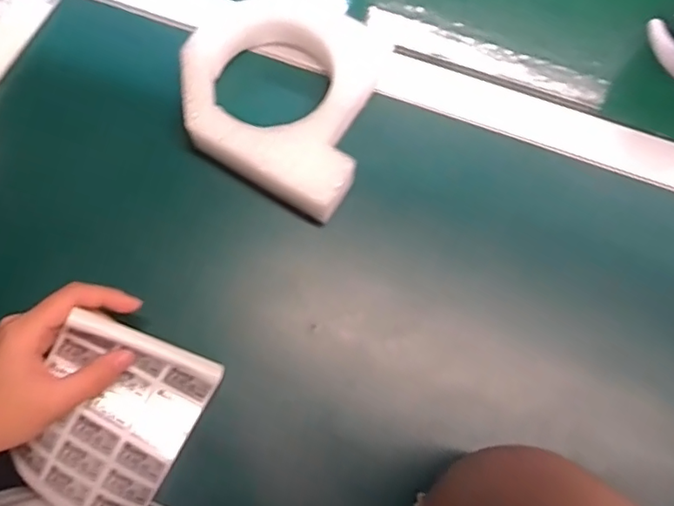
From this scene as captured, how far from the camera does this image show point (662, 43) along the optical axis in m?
0.479

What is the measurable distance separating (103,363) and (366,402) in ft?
0.580

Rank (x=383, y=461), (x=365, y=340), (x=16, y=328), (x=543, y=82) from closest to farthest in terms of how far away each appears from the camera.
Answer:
(x=16, y=328), (x=383, y=461), (x=365, y=340), (x=543, y=82)

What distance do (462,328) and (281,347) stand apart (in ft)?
0.433

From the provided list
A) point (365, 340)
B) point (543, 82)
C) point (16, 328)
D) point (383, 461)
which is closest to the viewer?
point (16, 328)

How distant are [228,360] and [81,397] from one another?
11.2 centimetres

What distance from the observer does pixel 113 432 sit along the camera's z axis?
1.135ft

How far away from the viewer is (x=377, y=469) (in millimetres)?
361

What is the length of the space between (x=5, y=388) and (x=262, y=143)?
0.232 metres

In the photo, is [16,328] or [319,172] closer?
[16,328]

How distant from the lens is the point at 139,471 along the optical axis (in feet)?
1.134

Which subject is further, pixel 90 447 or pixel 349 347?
pixel 349 347

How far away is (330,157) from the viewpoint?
39.4 cm

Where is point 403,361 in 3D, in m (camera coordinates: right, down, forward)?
(0.046, 0.075, 0.385)

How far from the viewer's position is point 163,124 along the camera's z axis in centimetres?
43.5

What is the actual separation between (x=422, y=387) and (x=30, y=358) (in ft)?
0.827

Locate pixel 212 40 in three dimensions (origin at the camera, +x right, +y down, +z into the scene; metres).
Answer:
(-0.099, -0.170, 0.422)

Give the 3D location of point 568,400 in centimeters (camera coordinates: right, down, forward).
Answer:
(16.1, 10.2, 40.0)

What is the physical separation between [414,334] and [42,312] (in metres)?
0.247

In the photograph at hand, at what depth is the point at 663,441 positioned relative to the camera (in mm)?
428

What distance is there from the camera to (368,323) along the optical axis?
1.315 ft

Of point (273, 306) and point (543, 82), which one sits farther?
point (543, 82)

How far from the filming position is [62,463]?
0.346m
